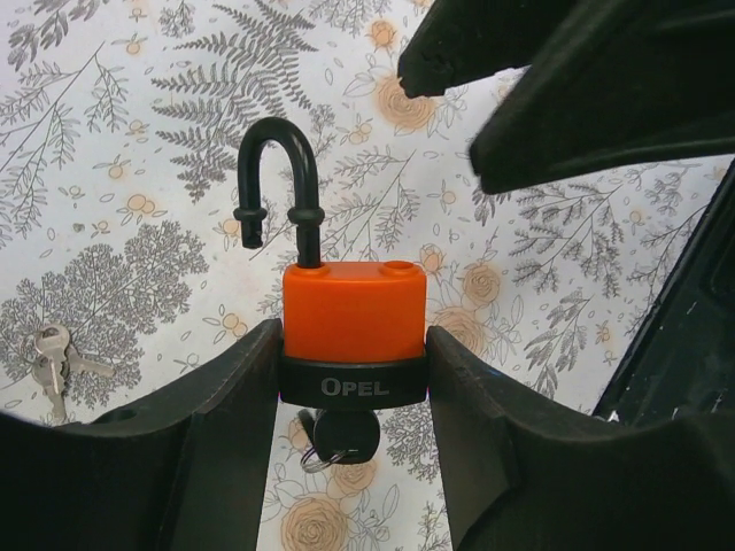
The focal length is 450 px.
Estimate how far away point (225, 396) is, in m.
0.088
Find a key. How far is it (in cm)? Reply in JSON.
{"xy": [77, 364], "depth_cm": 26.1}
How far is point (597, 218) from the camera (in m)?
0.333
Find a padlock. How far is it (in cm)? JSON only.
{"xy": [353, 315], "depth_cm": 12.7}
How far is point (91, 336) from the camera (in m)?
0.265
